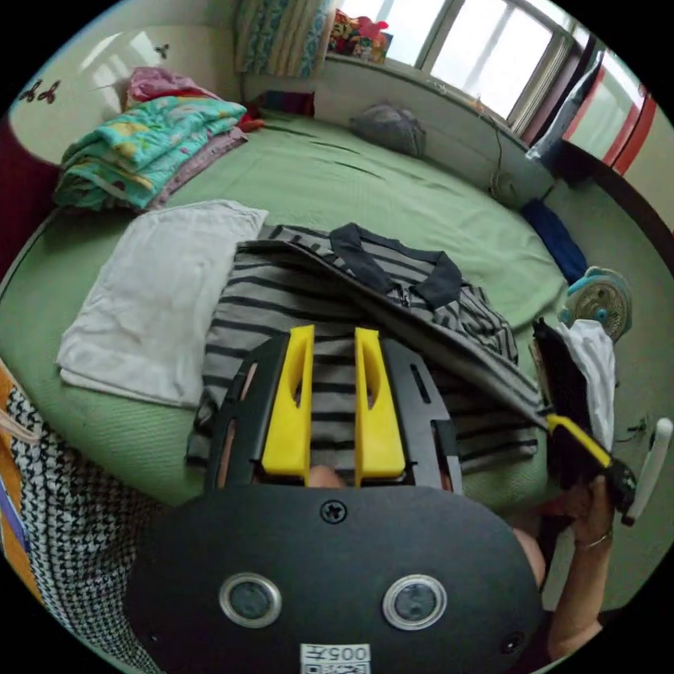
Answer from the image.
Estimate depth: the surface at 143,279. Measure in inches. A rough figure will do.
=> Somewhere near 11 in.
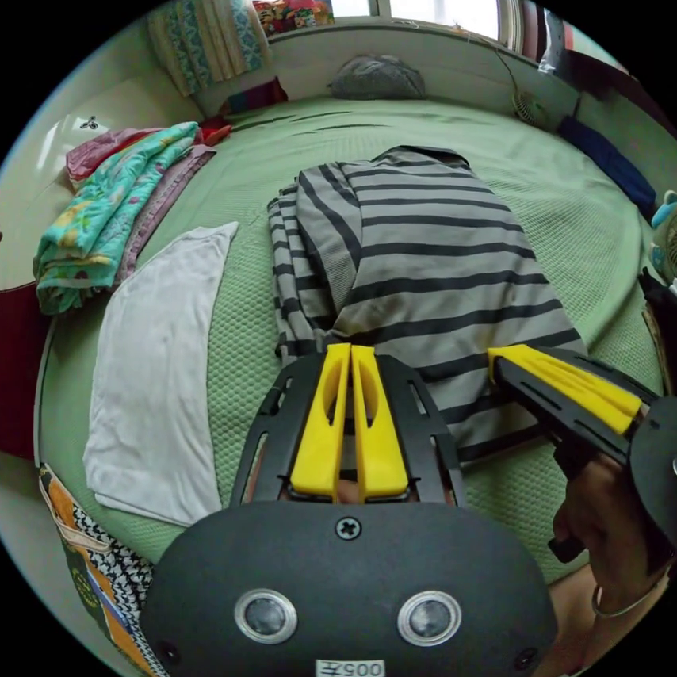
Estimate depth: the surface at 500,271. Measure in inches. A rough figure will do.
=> Somewhere near 8 in.
